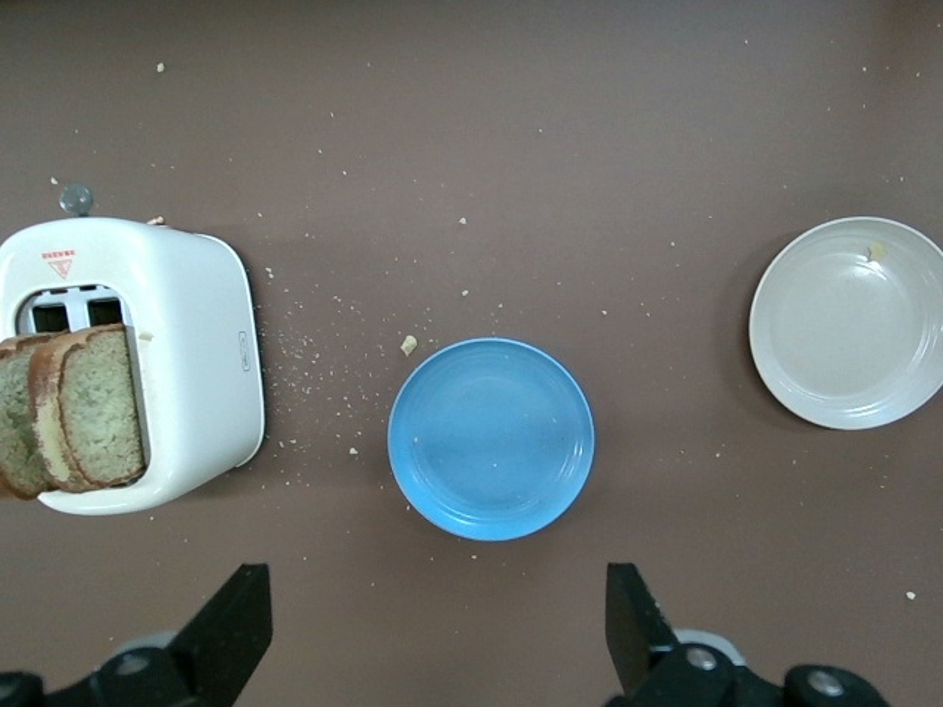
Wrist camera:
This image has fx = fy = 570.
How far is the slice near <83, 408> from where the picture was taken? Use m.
0.369 meters from the camera.
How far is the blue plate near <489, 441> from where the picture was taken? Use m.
0.565 meters from the camera.
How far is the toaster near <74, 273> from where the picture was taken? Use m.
0.407 meters from the camera.
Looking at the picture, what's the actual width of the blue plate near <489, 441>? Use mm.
About 197 millimeters, judging by the image.
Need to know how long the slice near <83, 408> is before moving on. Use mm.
I make the slice near <83, 408> about 105 millimeters.
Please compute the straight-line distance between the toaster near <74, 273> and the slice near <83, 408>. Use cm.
approx 10.7 centimeters
